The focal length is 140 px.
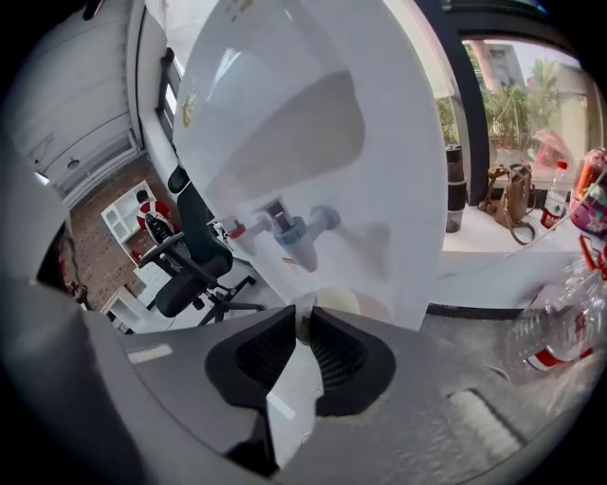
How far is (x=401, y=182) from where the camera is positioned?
0.265ft

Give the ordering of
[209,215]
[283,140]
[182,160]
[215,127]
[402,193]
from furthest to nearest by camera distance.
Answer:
[209,215], [182,160], [215,127], [283,140], [402,193]

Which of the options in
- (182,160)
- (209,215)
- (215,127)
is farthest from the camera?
(209,215)

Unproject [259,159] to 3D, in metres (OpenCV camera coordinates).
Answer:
(-0.046, -0.080, 0.131)

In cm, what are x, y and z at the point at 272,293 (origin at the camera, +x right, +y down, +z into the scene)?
(-25.3, 43.1, 107.5)

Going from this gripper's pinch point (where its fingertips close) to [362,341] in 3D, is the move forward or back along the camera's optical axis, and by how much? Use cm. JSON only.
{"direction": "back", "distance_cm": 5.3}

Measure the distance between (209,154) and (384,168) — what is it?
0.687ft

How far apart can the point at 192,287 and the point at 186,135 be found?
28.82 inches

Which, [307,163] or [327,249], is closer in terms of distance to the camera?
[307,163]

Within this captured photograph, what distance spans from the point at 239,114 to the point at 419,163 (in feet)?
0.527

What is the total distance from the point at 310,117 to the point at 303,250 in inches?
3.96

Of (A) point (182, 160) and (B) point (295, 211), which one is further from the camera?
(A) point (182, 160)

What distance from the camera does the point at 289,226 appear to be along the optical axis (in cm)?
10.2

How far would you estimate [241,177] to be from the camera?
0.517 feet

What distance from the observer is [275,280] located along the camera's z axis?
0.965 feet

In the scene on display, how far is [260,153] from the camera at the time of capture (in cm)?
12.7

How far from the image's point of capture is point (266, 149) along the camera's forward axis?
12.1cm

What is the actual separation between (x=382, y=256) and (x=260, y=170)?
0.486 ft

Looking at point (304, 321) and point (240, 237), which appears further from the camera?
point (240, 237)

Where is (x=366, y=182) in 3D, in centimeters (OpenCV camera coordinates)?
(4.5, -4.1, 9.5)

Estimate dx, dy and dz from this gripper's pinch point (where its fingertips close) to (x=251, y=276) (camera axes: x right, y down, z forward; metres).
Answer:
(-0.490, 0.301, 1.173)

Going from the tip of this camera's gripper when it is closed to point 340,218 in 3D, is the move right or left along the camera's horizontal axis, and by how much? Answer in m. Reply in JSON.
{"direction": "right", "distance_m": 0.039}

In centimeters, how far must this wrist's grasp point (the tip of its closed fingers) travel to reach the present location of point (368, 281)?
8.9

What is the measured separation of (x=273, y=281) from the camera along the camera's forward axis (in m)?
0.299

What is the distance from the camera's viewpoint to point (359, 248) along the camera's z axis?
13.3 cm

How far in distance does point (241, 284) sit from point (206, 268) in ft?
1.467

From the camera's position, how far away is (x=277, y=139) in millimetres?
110
